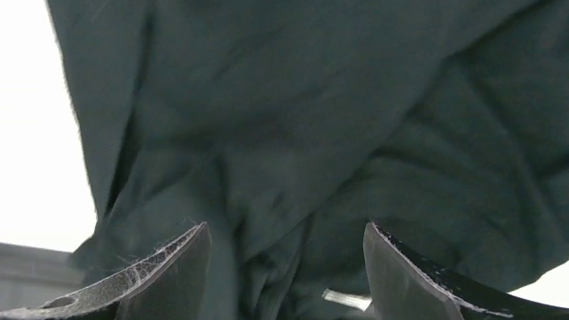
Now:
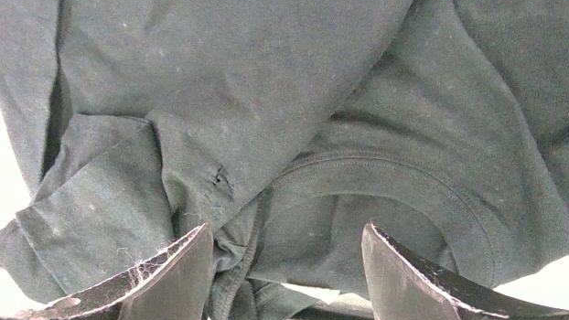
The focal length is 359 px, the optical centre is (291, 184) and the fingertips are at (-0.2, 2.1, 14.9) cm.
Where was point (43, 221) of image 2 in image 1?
[121, 236]
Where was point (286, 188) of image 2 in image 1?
[329, 211]
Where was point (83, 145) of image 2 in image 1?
[154, 173]
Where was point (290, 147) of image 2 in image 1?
[339, 177]
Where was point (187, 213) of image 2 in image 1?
[244, 232]
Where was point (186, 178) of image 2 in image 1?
[246, 202]
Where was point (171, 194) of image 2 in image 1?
[231, 216]
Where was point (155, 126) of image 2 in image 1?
[221, 159]
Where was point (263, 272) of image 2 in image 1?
[306, 283]
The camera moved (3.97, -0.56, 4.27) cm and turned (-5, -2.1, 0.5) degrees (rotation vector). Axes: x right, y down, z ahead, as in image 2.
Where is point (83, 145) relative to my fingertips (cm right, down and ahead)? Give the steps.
Same point in image 1: (154, 173)
Lens distortion: small
Without the rotation = (154, 173) rotated by (5, 2.1, -0.5) degrees = (168, 143)
Parallax in x = 168 - 83 = 85 px
Pixels from centre = 168 - 291 = -123 px
Depth = (focal length * move right - pixels from centre * move ahead) / parallax = (359 * 3.97 - (-123) * 4.27) / 85 = (1425.23 - (-525.21)) / 85 = 1950.44 / 85 = 22.9 cm
Right of the camera = (x - centre x) * depth / focal length = (83 - 291) * 22.9 / 359 = -13.3 cm
Down from the camera = (y - centre y) * depth / focal length = (145 - 184) * 22.9 / 359 = -2.5 cm
From the fingertips = (right, down, depth) - fingertips = (-13.3, -2.5, 22.9) - (-0.2, 2.1, 14.9) = (-13.1, -4.6, 8.0) cm
Would the fingertips close on that exact spot? no
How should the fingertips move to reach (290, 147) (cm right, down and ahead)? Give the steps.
Same point in image 1: (339, 177)
Lens distortion: small
Without the rotation = (339, 177) rotated by (5, 2.1, -0.5) degrees = (353, 145)
Parallax in x = 353 - 290 = 63 px
Pixels from centre = 353 - 291 = 62 px
Depth = (focal length * move right - pixels from centre * move ahead) / parallax = (359 * 3.97 - 62 * 4.27) / 63 = (1425.23 - 264.74) / 63 = 1160.49 / 63 = 18.4 cm
Right of the camera = (x - centre x) * depth / focal length = (290 - 291) * 18.4 / 359 = -0.1 cm
Down from the camera = (y - centre y) * depth / focal length = (147 - 184) * 18.4 / 359 = -1.9 cm
From the fingertips = (right, down, depth) - fingertips = (-0.1, -1.9, 18.4) - (-0.2, 2.1, 14.9) = (0.1, -4.0, 3.5) cm
Would the fingertips close on that exact spot? no
